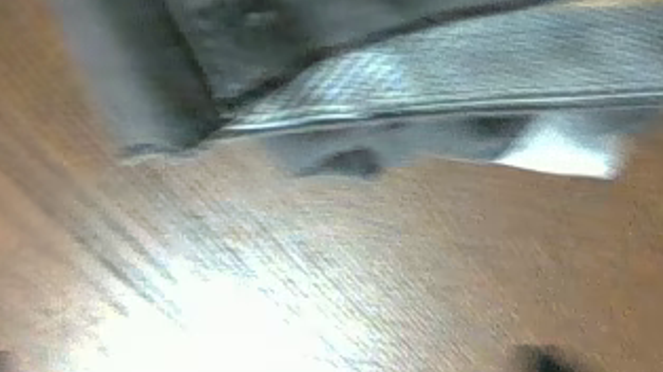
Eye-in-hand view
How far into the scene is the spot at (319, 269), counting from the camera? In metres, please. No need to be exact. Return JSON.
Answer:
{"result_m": 0.21}
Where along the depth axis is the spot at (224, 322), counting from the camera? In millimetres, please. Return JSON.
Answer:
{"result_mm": 223}
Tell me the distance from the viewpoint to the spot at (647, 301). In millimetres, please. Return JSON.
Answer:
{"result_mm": 236}
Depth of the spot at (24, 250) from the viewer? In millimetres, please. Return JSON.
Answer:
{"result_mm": 199}
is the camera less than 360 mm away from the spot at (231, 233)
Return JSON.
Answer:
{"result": true}
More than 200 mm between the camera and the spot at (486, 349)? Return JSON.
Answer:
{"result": true}
